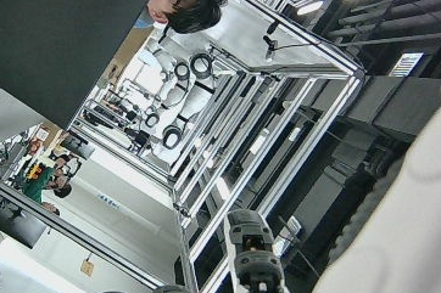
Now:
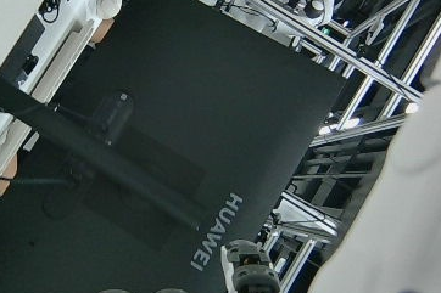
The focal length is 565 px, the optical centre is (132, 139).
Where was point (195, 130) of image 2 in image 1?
out of view
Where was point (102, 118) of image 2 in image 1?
out of view
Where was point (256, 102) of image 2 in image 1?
out of view
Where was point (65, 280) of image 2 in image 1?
out of view
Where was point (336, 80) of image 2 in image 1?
out of view
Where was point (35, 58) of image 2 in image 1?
out of view
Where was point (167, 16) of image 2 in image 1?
out of view
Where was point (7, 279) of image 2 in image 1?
out of view
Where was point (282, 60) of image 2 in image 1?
out of view
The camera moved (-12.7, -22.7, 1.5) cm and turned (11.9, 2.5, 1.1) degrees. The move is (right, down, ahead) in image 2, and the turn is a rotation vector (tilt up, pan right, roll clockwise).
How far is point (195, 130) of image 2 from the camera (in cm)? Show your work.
Same point in image 1: out of view, so can't triangulate
Depth ~ 74.5 cm
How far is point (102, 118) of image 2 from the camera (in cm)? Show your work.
Same point in image 1: out of view, so can't triangulate
Depth ~ 76.1 cm
